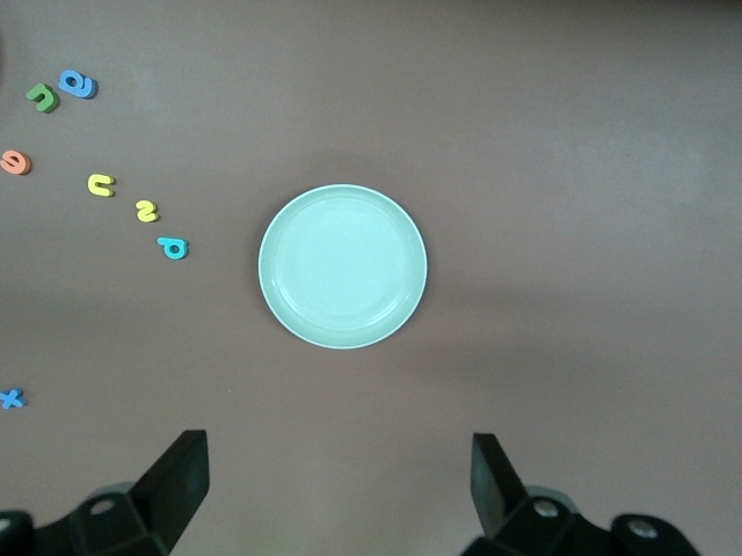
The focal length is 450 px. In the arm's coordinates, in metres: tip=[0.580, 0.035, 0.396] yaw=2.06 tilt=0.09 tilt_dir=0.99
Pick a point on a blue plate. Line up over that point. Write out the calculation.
Blue plate: pixel (343, 261)
Spot straight below the gripper: (346, 265)
Offset right in the image ≈ -0.004 m
Offset up in the image ≈ 0.005 m
Image right, in the arm's axes = (cos(yaw), sin(yaw)) = (cos(2.06), sin(2.06)) = (-0.470, 0.883)
Image up, in the arm's axes = (-sin(yaw), cos(yaw)) = (-0.883, -0.470)
Move = offset right * image right + offset up * image up = -0.004 * (-0.470, 0.883) + 0.005 * (-0.883, -0.470) = (-0.003, -0.006) m
New position = tip + move = (0.580, 0.035) + (-0.003, -0.006) = (0.577, 0.029) m
Length of the move = sqrt((-0.003)^2 + (-0.006)^2) = 0.007 m
Lined up already (within 0.02 m)? 0.007 < 0.02, so yes
